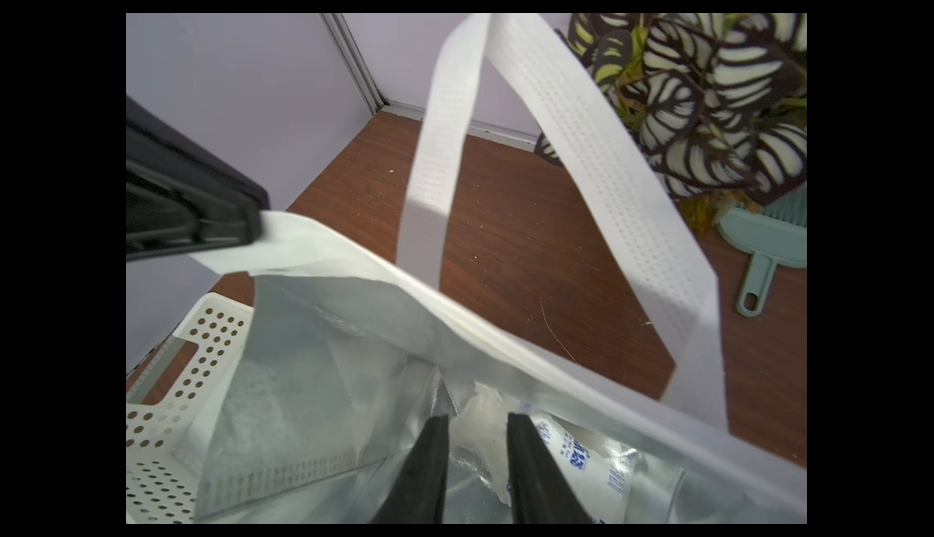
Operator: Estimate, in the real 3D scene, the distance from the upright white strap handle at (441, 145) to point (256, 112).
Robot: roughly 586mm
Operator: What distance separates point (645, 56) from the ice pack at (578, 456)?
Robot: roughly 297mm
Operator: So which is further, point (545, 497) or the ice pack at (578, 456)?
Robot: the ice pack at (578, 456)
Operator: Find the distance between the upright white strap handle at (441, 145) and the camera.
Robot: roughly 124mm
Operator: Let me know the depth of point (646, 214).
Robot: roughly 116mm
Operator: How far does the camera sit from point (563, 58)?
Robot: roughly 126mm
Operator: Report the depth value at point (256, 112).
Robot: roughly 522mm
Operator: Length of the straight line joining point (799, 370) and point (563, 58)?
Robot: roughly 387mm
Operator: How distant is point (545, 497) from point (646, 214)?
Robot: roughly 103mm
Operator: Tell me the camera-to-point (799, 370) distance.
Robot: roughly 290mm
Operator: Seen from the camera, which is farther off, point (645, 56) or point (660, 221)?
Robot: point (645, 56)
